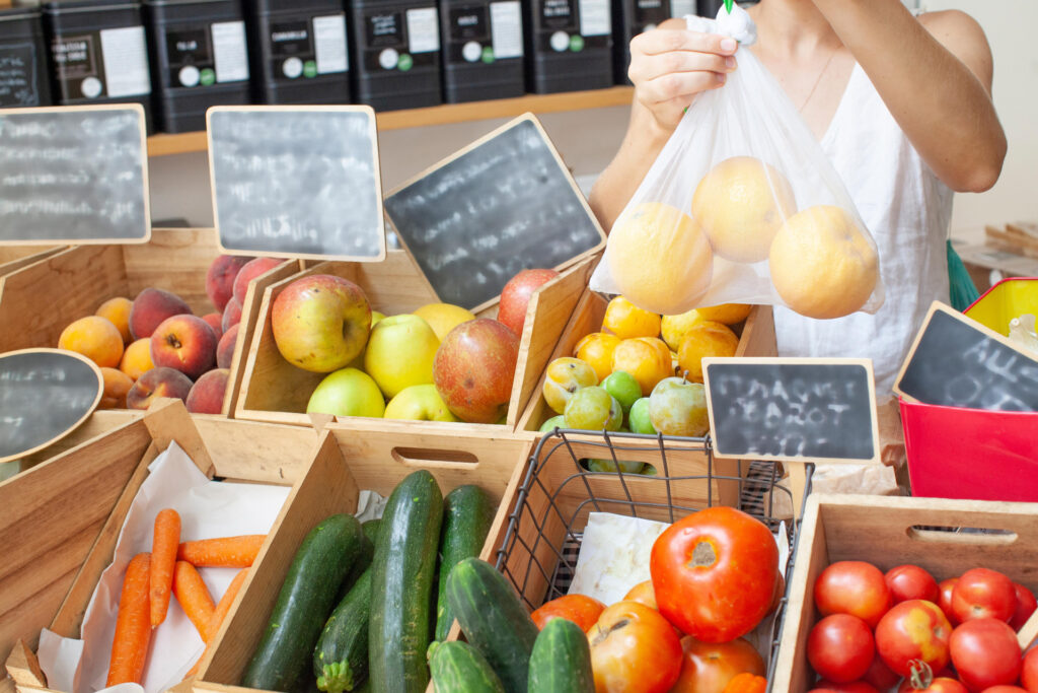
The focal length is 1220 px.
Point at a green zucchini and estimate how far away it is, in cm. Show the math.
Pixel: (461, 540)
Edge pixels: (436, 638), (473, 486)
Span in the image = √((473 - 436)² + (638 - 486)²) = 156 px
True span ≈ 11.8 cm
Depth = focal length × true span / span in the image = 1220 × 11.8 / 156 = 92.3 cm
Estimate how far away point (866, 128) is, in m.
1.13
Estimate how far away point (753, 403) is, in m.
0.82
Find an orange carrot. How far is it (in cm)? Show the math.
Pixel: (163, 562)
Edge pixels: (156, 626), (169, 508)
Span in the image = √((169 - 156)² + (626 - 508)²) = 119 px
True span ≈ 9.8 cm
Depth = focal length × true span / span in the image = 1220 × 9.8 / 119 = 100.5 cm
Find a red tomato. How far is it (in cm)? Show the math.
Pixel: (715, 573)
Edge pixels: (696, 638), (733, 508)
Span in the image = √((733 - 696)² + (638 - 508)²) = 135 px
True span ≈ 8.3 cm
Depth = focal length × true span / span in the image = 1220 × 8.3 / 135 = 75.0 cm
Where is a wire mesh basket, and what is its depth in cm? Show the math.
Pixel: (634, 494)
Edge pixels: (509, 516), (811, 473)
Span in the image = √((811 - 509)² + (516 - 473)²) = 305 px
True span ≈ 23.2 cm
Depth = focal length × true span / span in the image = 1220 × 23.2 / 305 = 92.8 cm
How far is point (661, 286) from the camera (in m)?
0.85
